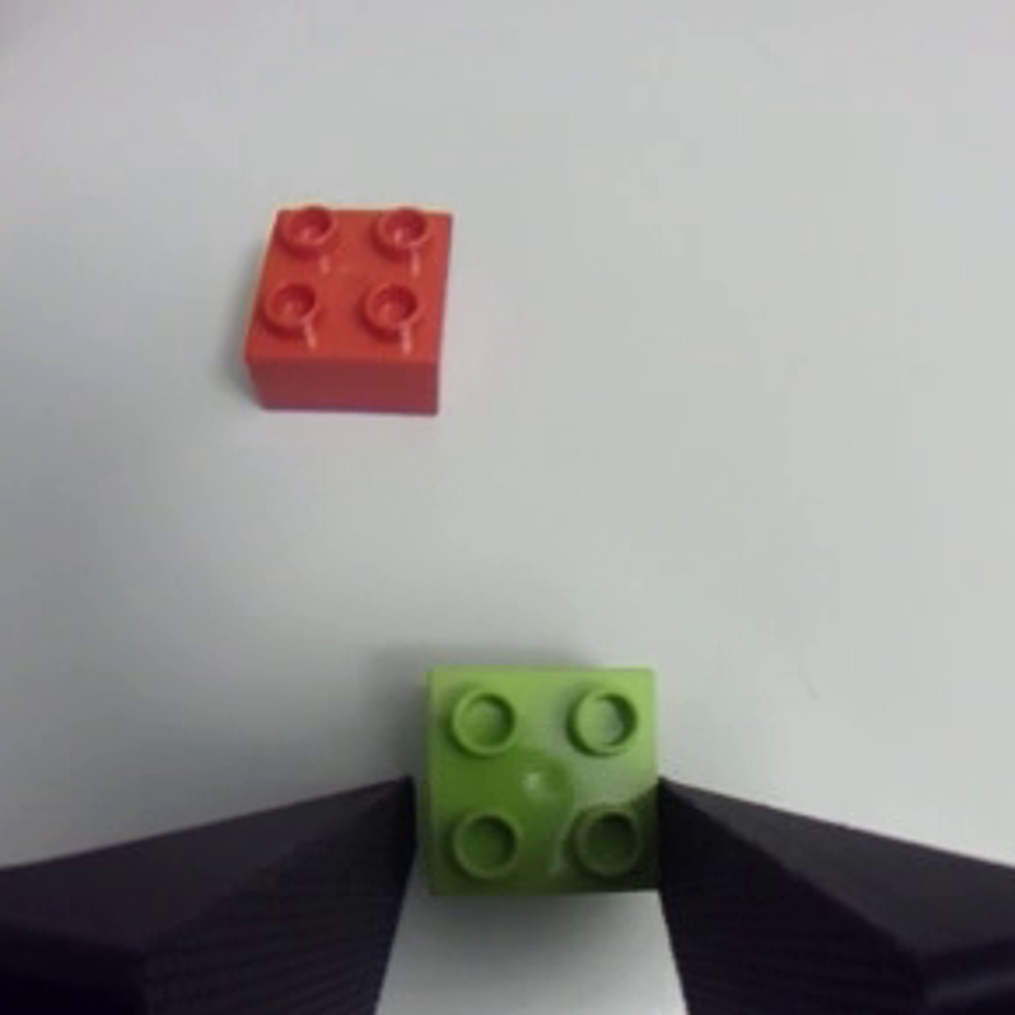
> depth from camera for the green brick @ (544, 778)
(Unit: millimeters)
99
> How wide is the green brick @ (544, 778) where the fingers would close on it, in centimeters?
3.0
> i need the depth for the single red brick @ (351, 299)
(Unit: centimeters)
11.8
